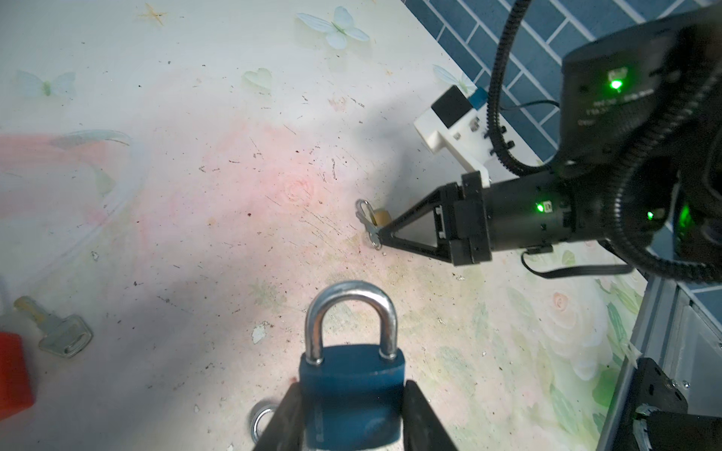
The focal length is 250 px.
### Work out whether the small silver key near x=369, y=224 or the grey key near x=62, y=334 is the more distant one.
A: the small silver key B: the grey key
A

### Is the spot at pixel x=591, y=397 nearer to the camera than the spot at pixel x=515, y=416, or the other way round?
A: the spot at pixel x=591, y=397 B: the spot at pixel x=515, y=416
B

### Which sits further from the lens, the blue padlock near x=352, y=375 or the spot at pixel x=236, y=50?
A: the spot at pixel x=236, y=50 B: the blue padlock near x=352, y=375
A

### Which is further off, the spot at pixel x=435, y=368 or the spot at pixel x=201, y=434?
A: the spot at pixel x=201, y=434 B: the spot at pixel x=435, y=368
B

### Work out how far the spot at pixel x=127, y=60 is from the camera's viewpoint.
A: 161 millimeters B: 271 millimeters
B

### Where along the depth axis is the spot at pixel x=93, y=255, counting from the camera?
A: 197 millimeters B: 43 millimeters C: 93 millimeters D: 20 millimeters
A

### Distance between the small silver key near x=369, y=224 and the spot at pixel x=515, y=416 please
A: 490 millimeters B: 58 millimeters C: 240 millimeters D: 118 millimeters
C

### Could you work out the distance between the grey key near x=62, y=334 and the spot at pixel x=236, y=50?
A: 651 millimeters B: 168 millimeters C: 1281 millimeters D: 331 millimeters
D

